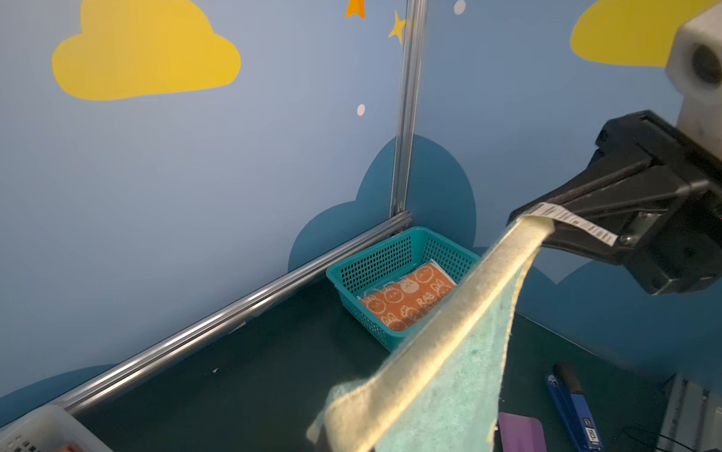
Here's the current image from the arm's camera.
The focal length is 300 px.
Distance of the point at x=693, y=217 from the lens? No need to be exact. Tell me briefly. Roughly 18 cm.
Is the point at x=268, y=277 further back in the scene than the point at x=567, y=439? Yes.
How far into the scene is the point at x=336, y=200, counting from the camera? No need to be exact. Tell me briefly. Roughly 81 cm from the viewpoint.
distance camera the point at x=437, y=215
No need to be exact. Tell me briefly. It's 90 cm away.
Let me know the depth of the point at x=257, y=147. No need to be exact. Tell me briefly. I'd say 59 cm.
